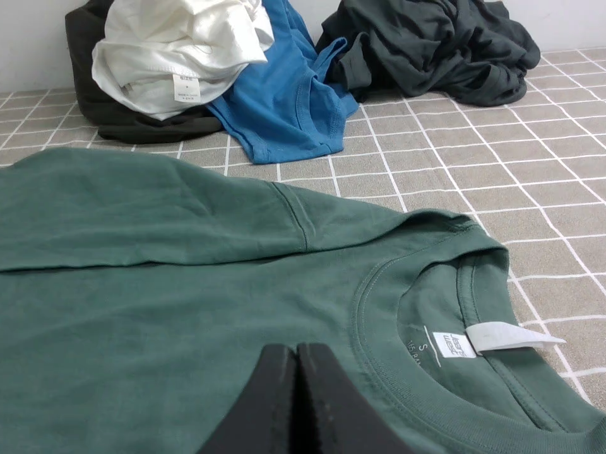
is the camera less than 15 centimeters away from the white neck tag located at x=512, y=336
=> Nope
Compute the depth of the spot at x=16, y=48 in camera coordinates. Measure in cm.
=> 72.2 centimeters
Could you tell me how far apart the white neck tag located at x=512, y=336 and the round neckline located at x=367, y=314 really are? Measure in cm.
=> 8.3 centimeters
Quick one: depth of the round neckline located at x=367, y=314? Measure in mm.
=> 352 millimeters
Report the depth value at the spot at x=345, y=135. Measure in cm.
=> 57.2 centimeters
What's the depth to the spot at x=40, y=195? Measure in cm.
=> 47.5 centimeters
